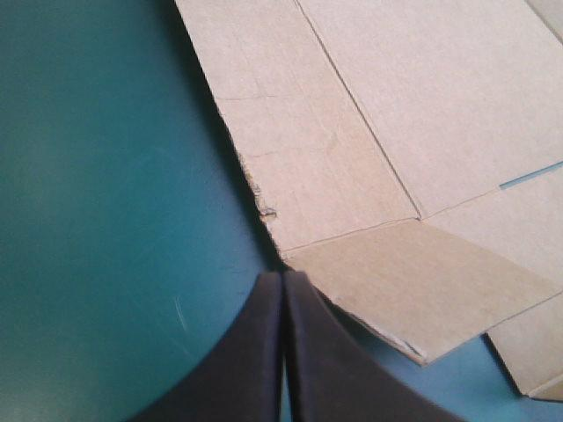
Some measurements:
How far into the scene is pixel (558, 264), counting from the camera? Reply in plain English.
Measured from the camera, pixel (558, 264) is 247 millimetres away.
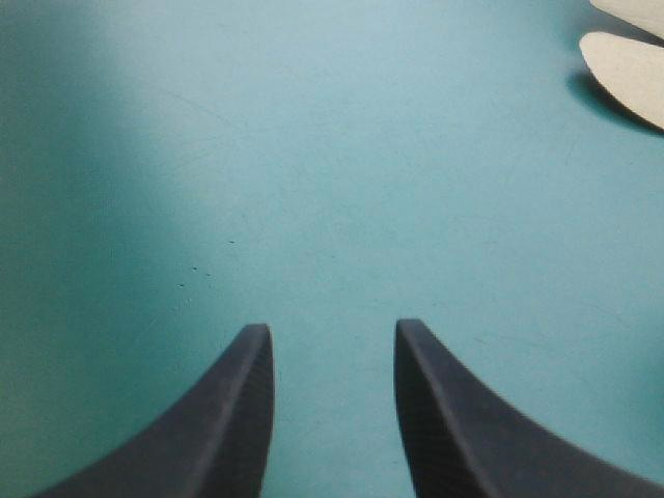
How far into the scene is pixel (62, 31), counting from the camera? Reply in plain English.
Measured from the camera, pixel (62, 31) is 500 millimetres away.
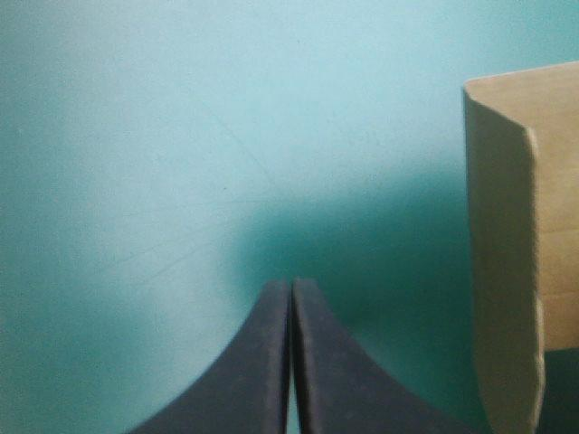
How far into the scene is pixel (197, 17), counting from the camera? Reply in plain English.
Measured from the camera, pixel (197, 17) is 364 millimetres away.
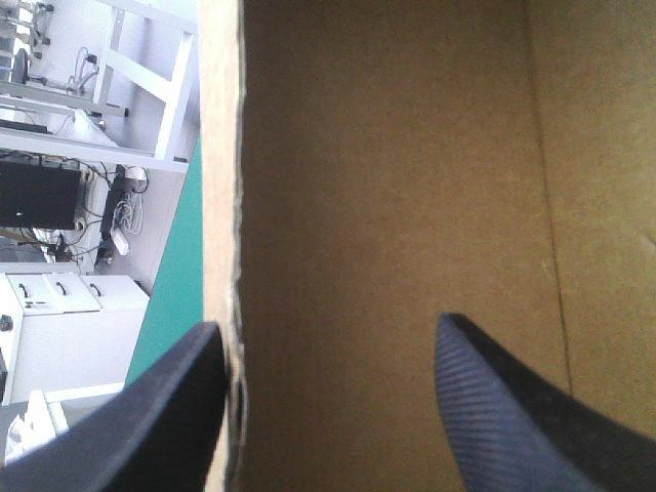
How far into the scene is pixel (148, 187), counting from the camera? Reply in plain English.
Measured from the camera, pixel (148, 187) is 2949 millimetres away.
